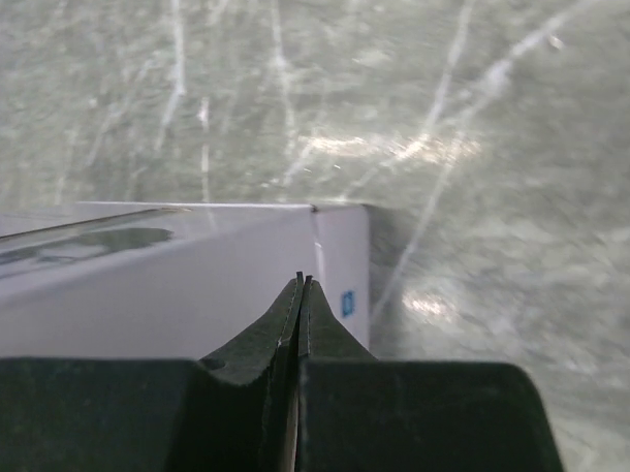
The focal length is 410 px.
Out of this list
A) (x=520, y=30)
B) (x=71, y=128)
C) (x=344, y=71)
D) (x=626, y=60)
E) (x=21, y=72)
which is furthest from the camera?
(x=21, y=72)

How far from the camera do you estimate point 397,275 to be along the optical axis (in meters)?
0.266

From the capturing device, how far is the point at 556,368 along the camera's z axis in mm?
220

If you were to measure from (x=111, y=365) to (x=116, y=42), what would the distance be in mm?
463

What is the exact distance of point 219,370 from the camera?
0.230 feet

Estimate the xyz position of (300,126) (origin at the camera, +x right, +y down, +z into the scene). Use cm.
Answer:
(-1.1, -8.0, 29.6)

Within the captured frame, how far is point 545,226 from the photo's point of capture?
0.706ft

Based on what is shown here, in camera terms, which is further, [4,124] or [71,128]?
[4,124]

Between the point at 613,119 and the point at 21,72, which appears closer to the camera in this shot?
the point at 613,119

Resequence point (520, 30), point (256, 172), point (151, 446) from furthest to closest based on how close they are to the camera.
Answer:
point (256, 172)
point (520, 30)
point (151, 446)

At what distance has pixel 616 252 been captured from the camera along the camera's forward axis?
0.199 metres

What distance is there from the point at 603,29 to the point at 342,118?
147 millimetres

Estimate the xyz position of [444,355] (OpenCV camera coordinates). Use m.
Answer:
(0.082, 0.076, 0.255)

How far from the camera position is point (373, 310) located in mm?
279

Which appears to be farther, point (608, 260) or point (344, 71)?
point (344, 71)

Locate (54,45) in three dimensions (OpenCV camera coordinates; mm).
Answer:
(-304, -222, 473)

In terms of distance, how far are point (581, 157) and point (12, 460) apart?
0.241 m

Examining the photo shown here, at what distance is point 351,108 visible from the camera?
271 millimetres

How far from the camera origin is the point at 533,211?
0.715ft

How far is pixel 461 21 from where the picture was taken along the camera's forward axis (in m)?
0.227

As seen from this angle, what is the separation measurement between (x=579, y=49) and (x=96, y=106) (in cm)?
44.2

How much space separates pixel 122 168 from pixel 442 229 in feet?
1.110
